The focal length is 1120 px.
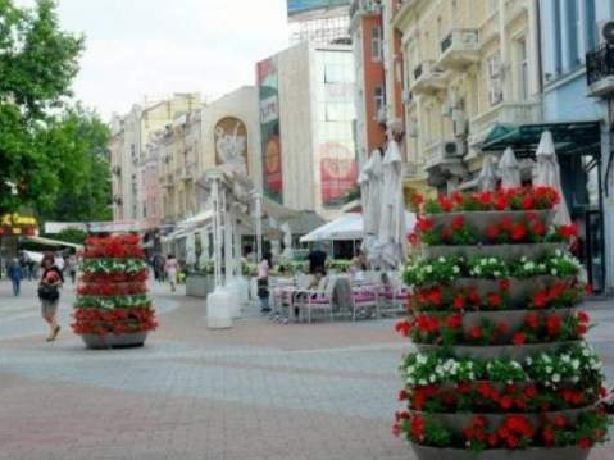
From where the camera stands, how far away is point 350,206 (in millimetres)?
55370

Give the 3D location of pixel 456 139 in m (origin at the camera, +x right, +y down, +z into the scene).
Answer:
(5.10, -3.09, 38.01)

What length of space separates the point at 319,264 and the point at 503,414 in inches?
687

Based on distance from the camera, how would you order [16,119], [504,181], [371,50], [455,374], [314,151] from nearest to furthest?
[455,374]
[504,181]
[16,119]
[371,50]
[314,151]

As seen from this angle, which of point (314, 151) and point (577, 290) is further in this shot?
point (314, 151)

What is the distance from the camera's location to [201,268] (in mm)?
40892

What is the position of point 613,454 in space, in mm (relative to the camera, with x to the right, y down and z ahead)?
(2109, 1544, 7650)

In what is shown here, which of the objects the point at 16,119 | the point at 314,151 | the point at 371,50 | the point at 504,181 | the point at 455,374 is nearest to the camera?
the point at 455,374

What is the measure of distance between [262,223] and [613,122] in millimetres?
13443

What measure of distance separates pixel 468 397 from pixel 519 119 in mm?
23823

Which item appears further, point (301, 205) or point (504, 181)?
point (301, 205)

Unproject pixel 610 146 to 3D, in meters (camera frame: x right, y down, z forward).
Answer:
(6.60, -1.81, 24.24)

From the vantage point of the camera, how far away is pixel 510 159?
23.3 m

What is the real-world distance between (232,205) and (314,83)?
4883cm

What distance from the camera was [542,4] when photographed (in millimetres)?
28511

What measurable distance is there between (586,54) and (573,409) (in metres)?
18.7

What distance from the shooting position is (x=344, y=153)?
77741 millimetres

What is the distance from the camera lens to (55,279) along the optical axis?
1954 centimetres

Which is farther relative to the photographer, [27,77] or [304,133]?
[304,133]

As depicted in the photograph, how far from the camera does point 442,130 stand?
4220cm

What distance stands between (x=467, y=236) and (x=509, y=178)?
54.1 ft

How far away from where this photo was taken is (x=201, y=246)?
5245 cm

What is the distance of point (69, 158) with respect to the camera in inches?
1700
